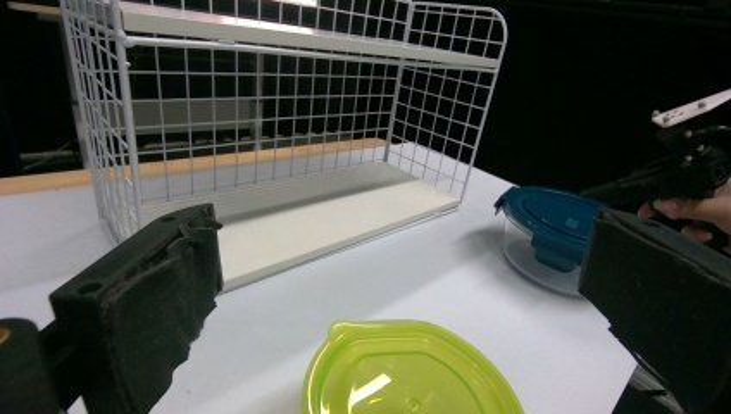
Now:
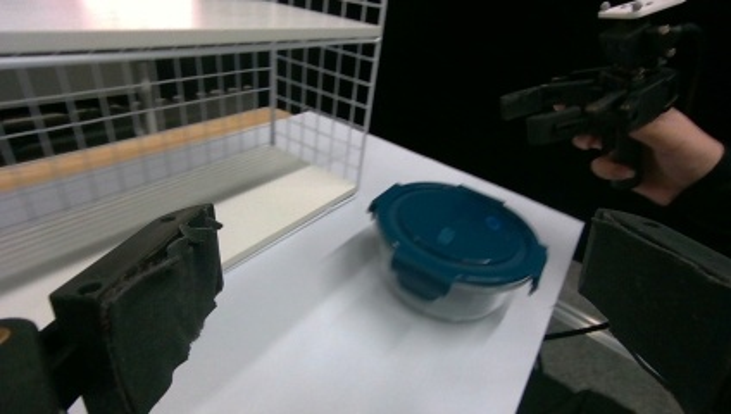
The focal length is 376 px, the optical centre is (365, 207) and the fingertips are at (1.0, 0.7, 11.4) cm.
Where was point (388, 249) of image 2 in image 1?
[523, 228]
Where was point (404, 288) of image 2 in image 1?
[537, 264]
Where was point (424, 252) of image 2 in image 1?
[556, 232]
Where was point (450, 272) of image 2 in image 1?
[580, 245]
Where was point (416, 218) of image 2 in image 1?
[541, 209]
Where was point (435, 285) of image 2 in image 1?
[570, 255]
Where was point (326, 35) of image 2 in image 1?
[452, 60]
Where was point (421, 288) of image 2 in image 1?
[556, 261]
